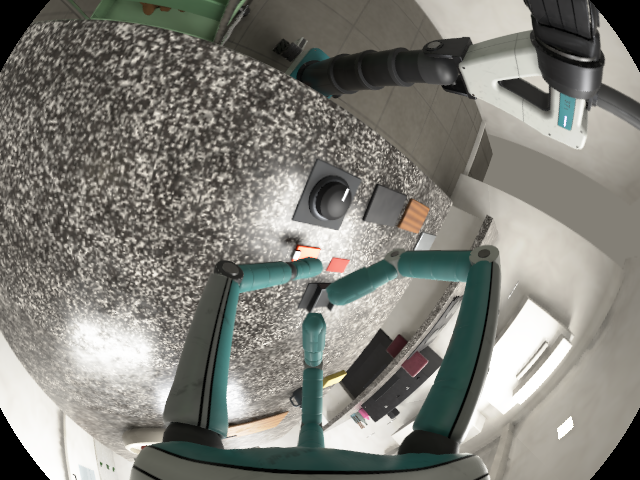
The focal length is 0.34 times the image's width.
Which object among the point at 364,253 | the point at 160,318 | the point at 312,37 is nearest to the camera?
the point at 160,318

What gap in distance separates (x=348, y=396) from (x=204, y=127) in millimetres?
3943

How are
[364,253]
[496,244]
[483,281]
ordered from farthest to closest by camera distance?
[496,244] > [364,253] > [483,281]

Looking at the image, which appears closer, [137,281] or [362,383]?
[137,281]

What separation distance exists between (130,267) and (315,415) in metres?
0.377

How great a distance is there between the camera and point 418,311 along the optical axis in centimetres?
242.7

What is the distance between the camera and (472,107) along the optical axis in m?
2.183

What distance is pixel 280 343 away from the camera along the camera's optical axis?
0.612 m

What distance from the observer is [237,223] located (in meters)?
0.366

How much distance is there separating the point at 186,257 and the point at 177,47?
0.346 meters

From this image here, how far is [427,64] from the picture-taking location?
1.131ft

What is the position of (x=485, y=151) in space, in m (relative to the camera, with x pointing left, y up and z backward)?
(-3.091, 1.653, -3.007)

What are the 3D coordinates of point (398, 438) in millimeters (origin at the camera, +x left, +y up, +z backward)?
(-1283, -3246, -2340)

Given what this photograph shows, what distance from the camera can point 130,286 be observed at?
290 mm

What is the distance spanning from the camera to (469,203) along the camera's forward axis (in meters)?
2.613

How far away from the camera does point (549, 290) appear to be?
1.566 m

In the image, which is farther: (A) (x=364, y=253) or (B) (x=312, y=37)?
(B) (x=312, y=37)

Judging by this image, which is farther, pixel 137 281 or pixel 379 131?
pixel 379 131

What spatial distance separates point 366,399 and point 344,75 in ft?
11.822

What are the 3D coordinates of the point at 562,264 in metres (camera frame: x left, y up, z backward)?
(-2.999, -0.303, -1.462)

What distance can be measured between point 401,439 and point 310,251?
12.940 ft

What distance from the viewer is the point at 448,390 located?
37 millimetres

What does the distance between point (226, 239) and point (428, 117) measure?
7.610ft
